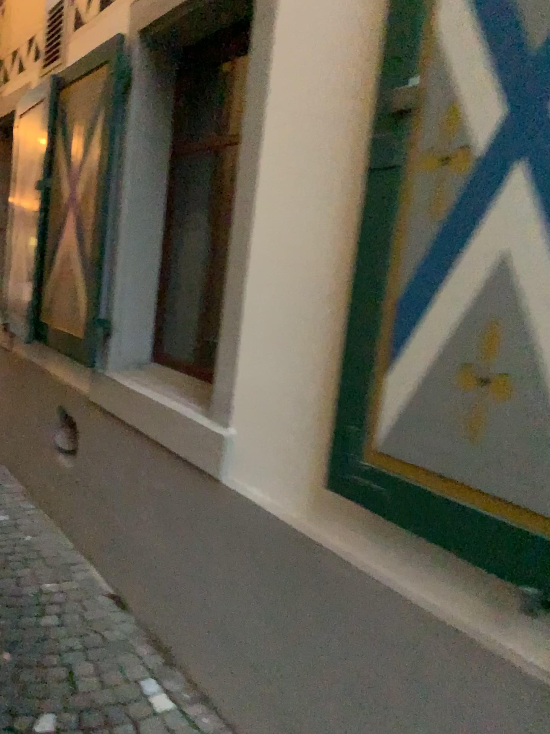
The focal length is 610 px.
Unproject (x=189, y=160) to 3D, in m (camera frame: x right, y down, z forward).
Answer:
(-0.40, -0.94, 2.88)

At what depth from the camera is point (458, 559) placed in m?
1.25

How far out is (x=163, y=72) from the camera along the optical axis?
8.96 ft

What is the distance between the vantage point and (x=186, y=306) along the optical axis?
298cm

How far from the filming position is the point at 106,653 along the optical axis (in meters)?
2.18

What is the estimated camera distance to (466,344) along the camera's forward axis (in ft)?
3.89

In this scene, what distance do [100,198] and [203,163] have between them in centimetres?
53

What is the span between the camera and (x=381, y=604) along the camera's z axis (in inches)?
56.0

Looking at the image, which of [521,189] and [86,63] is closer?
[521,189]

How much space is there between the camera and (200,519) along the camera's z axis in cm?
212

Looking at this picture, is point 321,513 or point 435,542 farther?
point 321,513

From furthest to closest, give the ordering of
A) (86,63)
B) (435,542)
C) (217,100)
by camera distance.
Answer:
(86,63), (217,100), (435,542)

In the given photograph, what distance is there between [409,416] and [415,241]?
0.37 meters

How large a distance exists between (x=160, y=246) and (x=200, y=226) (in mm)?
232

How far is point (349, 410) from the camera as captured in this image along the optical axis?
1578 mm

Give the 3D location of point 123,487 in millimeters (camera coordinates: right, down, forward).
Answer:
(-666, 567, 2689)

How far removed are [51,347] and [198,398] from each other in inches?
55.5

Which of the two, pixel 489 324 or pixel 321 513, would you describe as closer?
pixel 489 324

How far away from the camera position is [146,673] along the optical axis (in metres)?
2.10

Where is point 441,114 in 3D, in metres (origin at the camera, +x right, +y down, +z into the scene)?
(0.34, -0.50, 1.25)

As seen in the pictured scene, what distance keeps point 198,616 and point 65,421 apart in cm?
173

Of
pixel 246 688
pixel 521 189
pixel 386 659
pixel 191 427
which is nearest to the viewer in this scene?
pixel 521 189

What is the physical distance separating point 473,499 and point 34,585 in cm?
215
